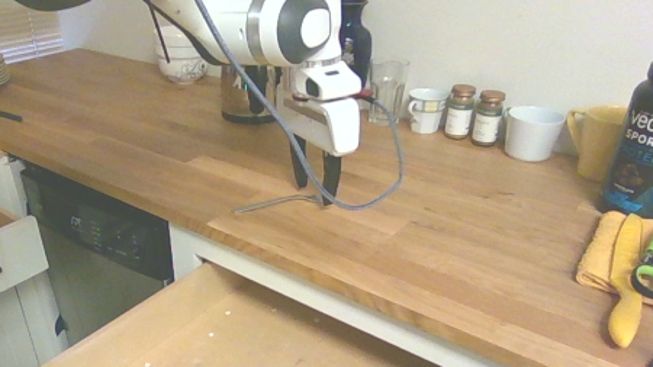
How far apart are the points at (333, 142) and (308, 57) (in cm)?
12.6
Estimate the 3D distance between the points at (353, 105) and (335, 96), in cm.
3.0
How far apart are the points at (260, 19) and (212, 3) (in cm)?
8.0
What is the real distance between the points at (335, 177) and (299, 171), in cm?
9.7
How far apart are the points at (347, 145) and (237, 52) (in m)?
0.196
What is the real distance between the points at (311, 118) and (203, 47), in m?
0.189
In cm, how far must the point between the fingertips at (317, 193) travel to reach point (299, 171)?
4.9
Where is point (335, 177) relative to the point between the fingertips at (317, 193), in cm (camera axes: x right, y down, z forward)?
2.1, -1.8, -6.6
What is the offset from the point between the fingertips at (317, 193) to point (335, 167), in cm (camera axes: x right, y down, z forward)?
1.9, -3.1, -7.7
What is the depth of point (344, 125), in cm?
77.4
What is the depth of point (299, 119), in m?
0.869
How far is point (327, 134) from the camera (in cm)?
80.0
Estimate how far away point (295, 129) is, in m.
0.892
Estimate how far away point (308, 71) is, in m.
0.784
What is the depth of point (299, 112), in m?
0.863
